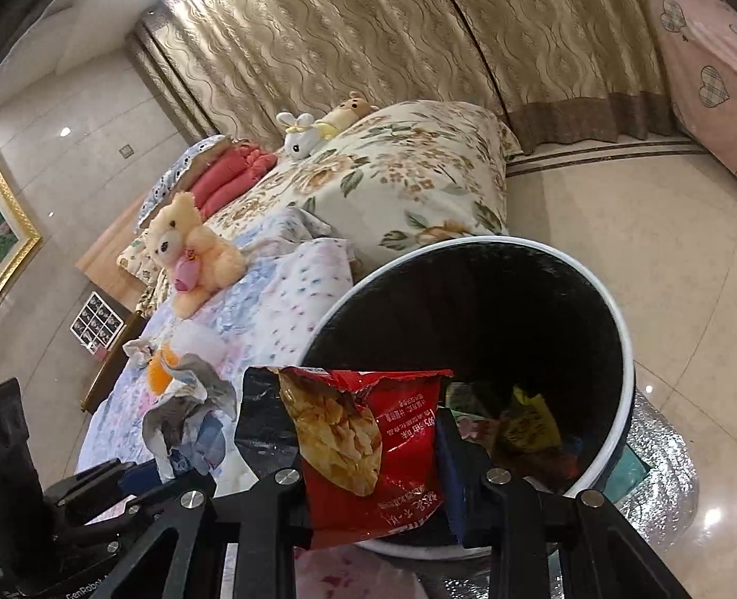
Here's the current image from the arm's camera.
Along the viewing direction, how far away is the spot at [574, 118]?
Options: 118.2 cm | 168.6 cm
118.2 cm

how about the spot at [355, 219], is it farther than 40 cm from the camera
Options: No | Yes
Yes

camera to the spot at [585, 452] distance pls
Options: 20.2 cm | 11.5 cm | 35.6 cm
20.2 cm

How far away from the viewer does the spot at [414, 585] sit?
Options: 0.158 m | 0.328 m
0.158 m

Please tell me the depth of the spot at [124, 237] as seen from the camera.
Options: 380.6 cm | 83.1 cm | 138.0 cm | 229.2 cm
138.0 cm

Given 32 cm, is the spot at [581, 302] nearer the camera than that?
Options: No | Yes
Yes

